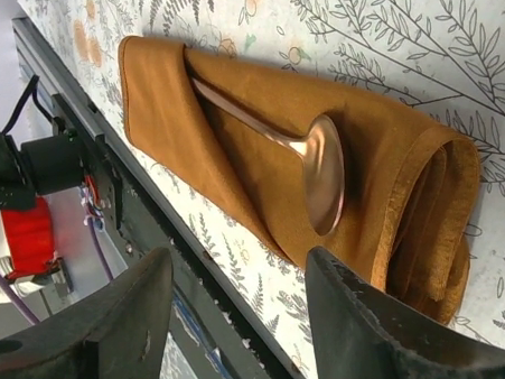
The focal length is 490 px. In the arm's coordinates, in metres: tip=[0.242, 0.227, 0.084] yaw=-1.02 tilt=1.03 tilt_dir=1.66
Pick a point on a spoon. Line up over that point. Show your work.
Spoon: at (317, 147)
Spot straight below the gripper: (364, 205)
Offset right in the picture ≈ -0.036 m
Offset up in the picture ≈ 0.008 m
Picture right, in the arm's axes = (cos(yaw), sin(yaw)) = (cos(-1.02), sin(-1.02)) = (0.523, -0.852)
Picture up, in the arm's axes = (-sin(yaw), cos(yaw)) = (0.852, 0.523)
Move = offset right · picture right + offset up · picture up = -0.036 · (0.523, -0.852) + 0.008 · (0.852, 0.523) = (-0.012, 0.035) m
New position = tip + move = (0.242, 0.227) + (-0.012, 0.035) = (0.230, 0.262) m
Length of the move = √((-0.012)² + 0.035²) = 0.037 m
Lined up already (within 0.02 m)? 0.037 ≥ 0.02, so no
